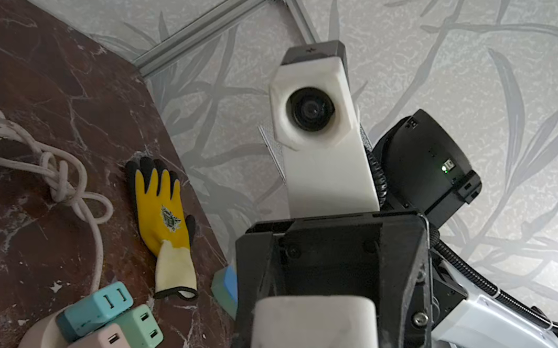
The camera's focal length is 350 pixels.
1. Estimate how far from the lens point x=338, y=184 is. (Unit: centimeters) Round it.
About 18 cm.
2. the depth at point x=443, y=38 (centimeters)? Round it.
About 75 cm.
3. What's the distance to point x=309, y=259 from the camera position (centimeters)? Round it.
About 18 cm.
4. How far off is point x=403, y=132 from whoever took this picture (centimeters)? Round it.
About 24 cm.
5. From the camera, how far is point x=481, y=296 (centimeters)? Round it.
About 29 cm.
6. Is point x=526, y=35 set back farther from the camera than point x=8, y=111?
Yep.
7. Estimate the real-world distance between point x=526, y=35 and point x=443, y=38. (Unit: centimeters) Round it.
About 16 cm.
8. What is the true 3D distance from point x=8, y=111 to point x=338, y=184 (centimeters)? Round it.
About 43 cm.
